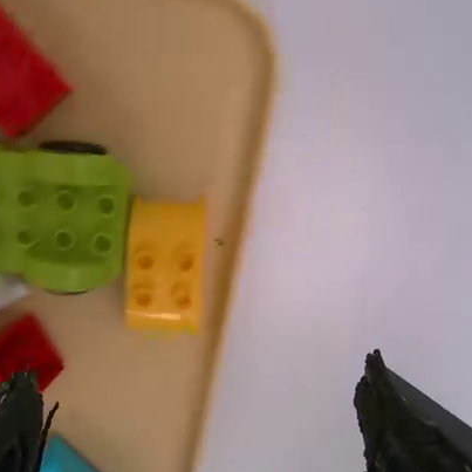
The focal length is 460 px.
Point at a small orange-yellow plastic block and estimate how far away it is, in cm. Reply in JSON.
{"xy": [165, 231], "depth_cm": 19.1}
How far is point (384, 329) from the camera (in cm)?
22.5
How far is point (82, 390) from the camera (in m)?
0.228
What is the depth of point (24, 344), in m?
0.207
